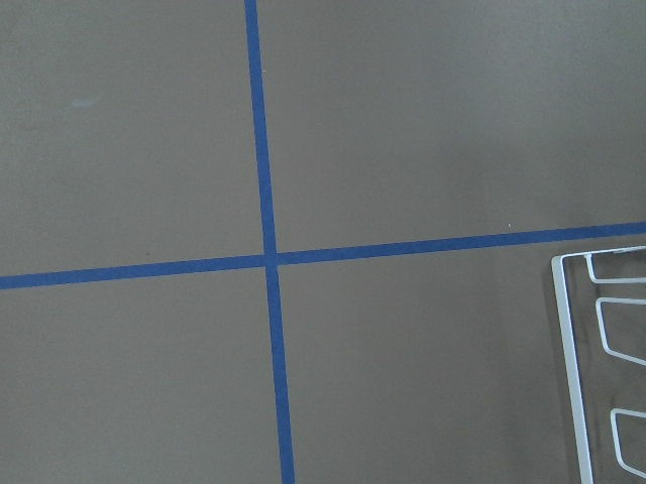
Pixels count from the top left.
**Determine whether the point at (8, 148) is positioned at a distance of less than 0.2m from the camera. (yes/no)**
no

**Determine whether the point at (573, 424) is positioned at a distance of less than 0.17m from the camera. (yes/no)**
no

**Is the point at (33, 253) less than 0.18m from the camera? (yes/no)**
no

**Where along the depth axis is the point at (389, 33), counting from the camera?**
0.408m

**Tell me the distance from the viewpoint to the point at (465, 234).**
0.393m

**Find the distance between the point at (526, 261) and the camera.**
0.393m

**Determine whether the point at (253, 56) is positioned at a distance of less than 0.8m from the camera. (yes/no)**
yes

